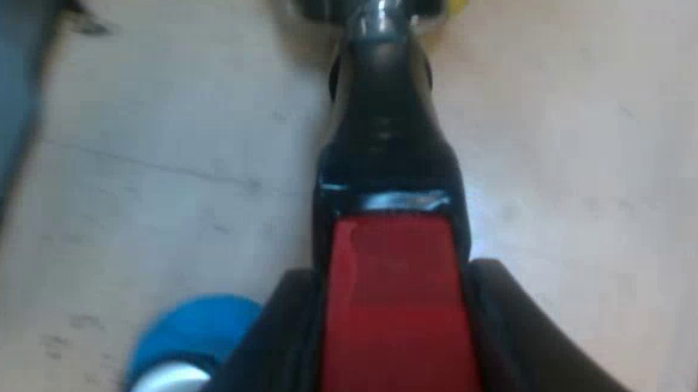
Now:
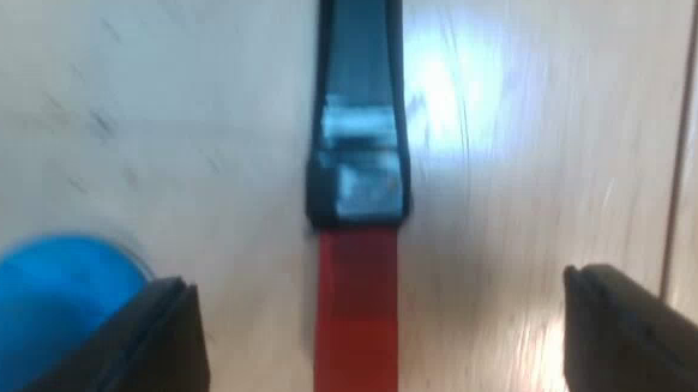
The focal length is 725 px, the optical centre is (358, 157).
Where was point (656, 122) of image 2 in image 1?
out of view
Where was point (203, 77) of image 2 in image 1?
hidden
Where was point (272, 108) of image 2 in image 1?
hidden
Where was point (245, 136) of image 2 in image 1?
hidden
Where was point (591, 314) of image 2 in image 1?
on the gripper
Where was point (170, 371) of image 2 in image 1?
on the gripper
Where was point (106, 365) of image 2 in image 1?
on the gripper
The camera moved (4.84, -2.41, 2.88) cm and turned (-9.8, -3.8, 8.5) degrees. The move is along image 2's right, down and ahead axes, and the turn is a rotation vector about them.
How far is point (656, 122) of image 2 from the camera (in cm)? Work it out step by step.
Match in image 1: out of view, so can't triangulate
Depth ~ 20.3 cm
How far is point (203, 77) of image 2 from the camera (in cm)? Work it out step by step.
Match in image 1: hidden, so can't triangulate
Depth ~ 20.9 cm
